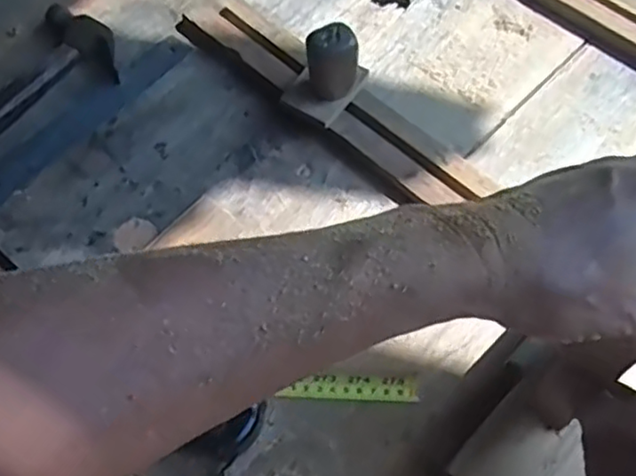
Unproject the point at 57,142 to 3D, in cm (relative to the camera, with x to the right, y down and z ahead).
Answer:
(-24.1, -8.8, 60.6)

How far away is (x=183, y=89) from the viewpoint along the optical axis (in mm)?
631

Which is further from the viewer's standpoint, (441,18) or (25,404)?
(441,18)

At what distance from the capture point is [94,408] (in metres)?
0.189

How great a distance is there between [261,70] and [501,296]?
444mm

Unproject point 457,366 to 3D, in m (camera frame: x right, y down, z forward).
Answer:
(0.105, 0.097, 0.496)

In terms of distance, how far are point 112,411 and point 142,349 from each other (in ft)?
0.067

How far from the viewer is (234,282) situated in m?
0.213

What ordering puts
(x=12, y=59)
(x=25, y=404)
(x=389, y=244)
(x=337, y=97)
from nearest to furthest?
(x=25, y=404), (x=389, y=244), (x=337, y=97), (x=12, y=59)

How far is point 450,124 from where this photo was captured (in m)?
0.606

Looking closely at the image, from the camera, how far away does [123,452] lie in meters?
0.208

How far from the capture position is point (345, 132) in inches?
23.04

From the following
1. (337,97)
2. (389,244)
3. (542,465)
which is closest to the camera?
(389,244)

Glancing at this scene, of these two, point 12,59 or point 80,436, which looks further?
point 12,59

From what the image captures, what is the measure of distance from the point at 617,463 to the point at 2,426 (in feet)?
0.937

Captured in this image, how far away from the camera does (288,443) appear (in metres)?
0.471

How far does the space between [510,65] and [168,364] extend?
1.775ft

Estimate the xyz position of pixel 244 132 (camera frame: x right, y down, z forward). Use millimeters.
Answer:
(-67, -97, 603)

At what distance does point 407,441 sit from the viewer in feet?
1.532

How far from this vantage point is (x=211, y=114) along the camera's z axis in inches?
24.18

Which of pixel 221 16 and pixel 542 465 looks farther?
pixel 221 16

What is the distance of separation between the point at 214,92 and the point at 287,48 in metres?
0.087

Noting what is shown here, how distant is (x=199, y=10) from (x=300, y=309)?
52.5 cm
